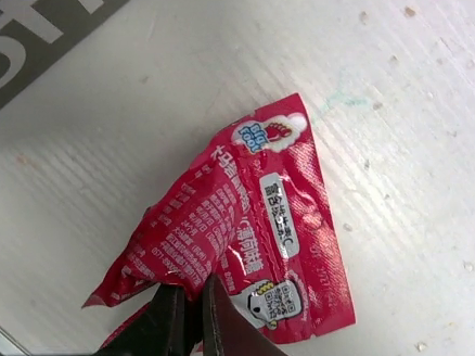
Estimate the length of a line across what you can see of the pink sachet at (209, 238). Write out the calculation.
Physical size ≈ 7.4 cm
Edge pixels: (114, 261), (329, 210)
Size in the image = √((329 - 114)² + (261 - 210)²) = 221 px
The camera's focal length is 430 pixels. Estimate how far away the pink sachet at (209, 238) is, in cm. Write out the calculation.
Distance from the camera = focal length × physical size / size in the image = 430 × 7.4 / 221 = 14.4 cm
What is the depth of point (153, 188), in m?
0.153
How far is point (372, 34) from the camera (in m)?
0.142
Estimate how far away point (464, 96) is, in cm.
14.6
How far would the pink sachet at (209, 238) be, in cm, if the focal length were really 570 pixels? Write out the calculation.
Distance from the camera = focal length × physical size / size in the image = 570 × 7.4 / 221 = 19.1 cm
